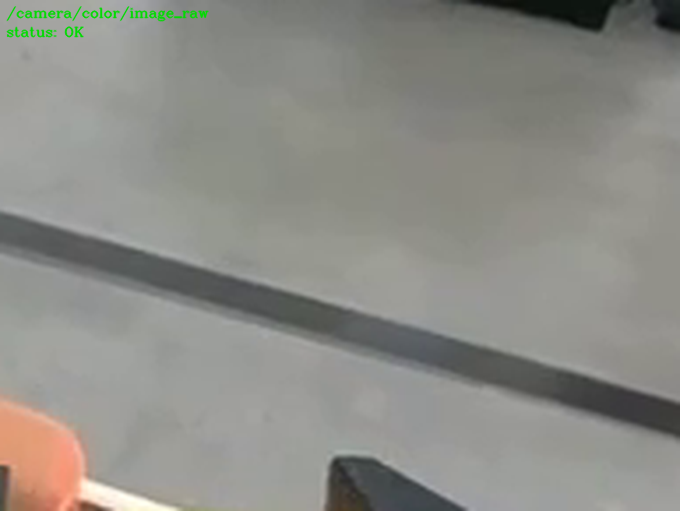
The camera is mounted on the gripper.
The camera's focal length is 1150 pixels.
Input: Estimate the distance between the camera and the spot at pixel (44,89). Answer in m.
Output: 2.12 m
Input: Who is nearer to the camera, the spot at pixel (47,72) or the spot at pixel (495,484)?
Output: the spot at pixel (495,484)
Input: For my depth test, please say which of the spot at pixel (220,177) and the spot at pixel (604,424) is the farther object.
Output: the spot at pixel (220,177)
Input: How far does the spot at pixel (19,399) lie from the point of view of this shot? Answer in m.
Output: 1.50 m
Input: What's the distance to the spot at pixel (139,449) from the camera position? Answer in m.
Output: 1.47 m
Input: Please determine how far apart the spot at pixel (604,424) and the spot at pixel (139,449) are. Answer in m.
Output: 0.65 m
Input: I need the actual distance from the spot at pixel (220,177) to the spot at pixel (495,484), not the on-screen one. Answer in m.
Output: 0.73 m
